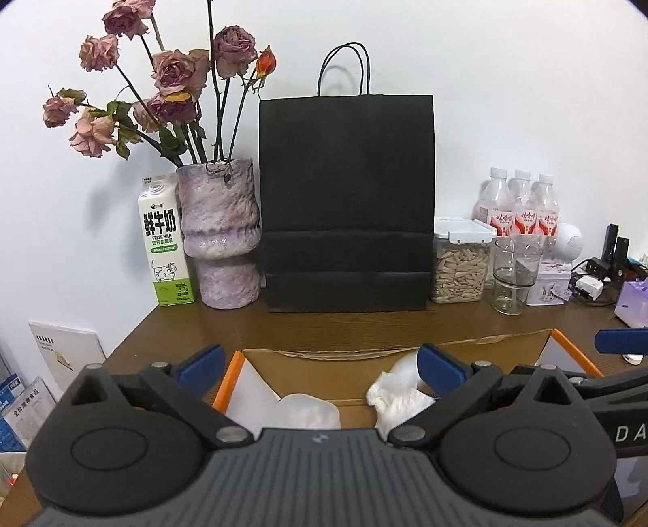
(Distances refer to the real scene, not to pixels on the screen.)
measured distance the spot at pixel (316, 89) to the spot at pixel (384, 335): 42 cm.
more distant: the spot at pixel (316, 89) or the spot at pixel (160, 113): The spot at pixel (316, 89).
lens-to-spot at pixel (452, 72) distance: 43 cm.
